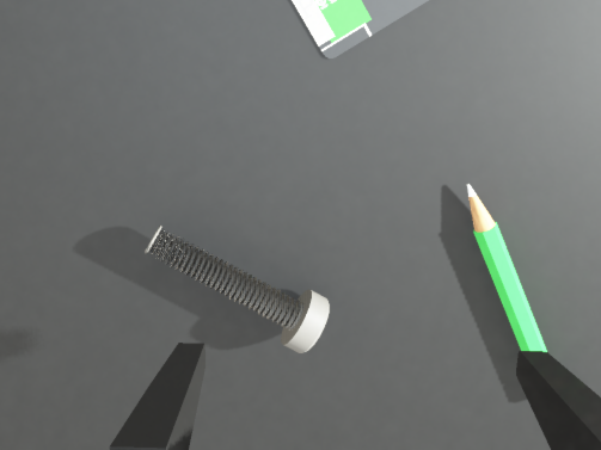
Determine if the pencil near (504, 276) is positioned left of the end effector. Answer in JSON.
Answer: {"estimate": false}
pointing at the spot at pixel (323, 71): required horizontal and vertical move
(Unit: cm) Round it. Answer in JSON. Use signs: + is right and down.
Answer: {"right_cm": -1, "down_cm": -6}
How far is it from the fingertips to the bolt near (249, 290)? (Unit: cm) Round it. Answer in JSON.
Answer: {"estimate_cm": 7}
Please estimate how far the pencil near (504, 276) lies ahead of the gripper tips along its pointing axis. (Unit: cm) Round it. Answer in JSON.
Answer: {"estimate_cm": 8}
